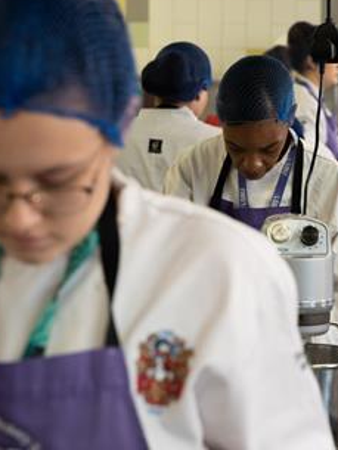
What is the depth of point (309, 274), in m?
2.049
